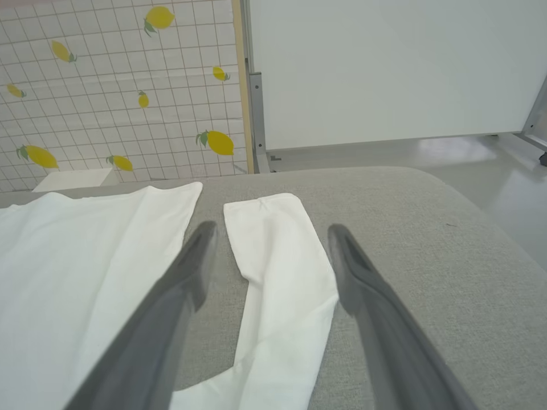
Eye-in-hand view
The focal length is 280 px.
- the point at [408, 215] vs the point at [411, 88] nearer camera: point at [408, 215]
- proximity winner the point at [182, 171] vs the point at [69, 348]: point at [69, 348]
- the point at [319, 290] depth from viewpoint (inches): 11
- viewer distance to the point at [97, 339] (inches): 9
- viewer distance to the point at [413, 266] (inches): 12
